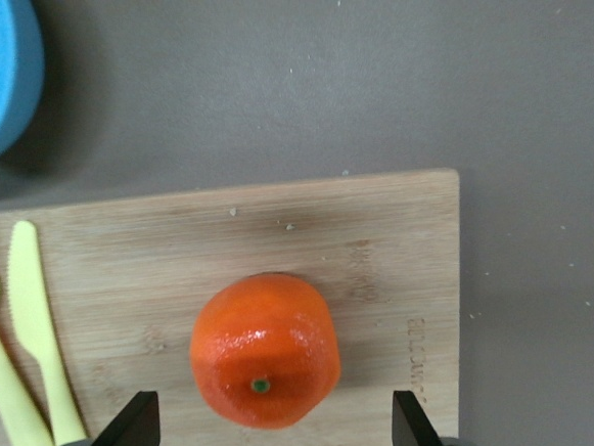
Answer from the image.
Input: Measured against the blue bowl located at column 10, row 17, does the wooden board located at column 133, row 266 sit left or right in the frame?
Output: Right
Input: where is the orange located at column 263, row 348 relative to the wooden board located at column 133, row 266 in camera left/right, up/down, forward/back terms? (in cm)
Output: Right: 7.6 centimeters, down: 3.3 centimeters, back: 4.5 centimeters
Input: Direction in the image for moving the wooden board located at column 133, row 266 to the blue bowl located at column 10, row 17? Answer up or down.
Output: Up
